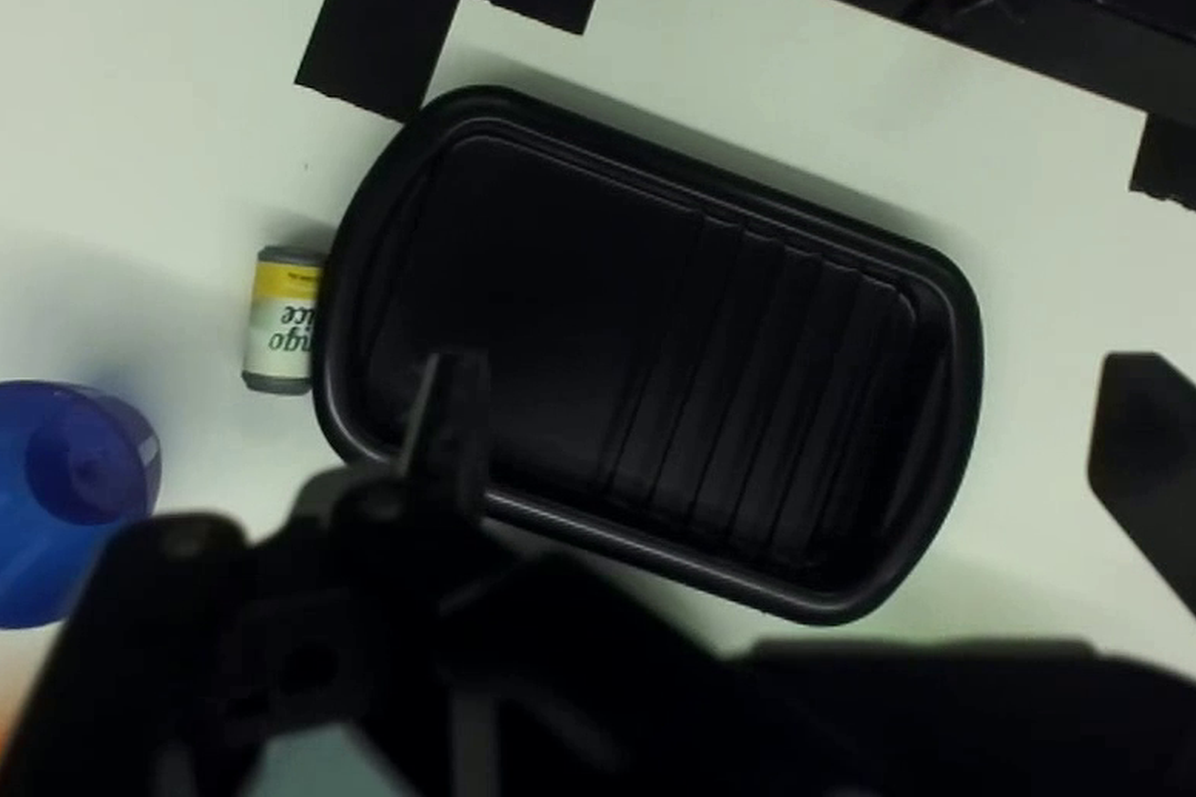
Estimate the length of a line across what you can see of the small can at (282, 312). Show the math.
Real size ≈ 5.7 cm
Edges: (273, 394), (290, 245)
Apparent size = √((290 − 273)² + (394 − 245)²) = 150 px
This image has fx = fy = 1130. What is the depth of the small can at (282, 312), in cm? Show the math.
Depth = focal length × real size / apparent size = 1130 × 5.7 / 150 = 42.9 cm
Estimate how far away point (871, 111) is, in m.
0.472
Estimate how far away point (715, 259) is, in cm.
46.3
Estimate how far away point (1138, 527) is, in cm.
14.7
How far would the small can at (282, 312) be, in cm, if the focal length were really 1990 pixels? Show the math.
Depth = focal length × real size / apparent size = 1990 × 5.7 / 150 = 75.6 cm
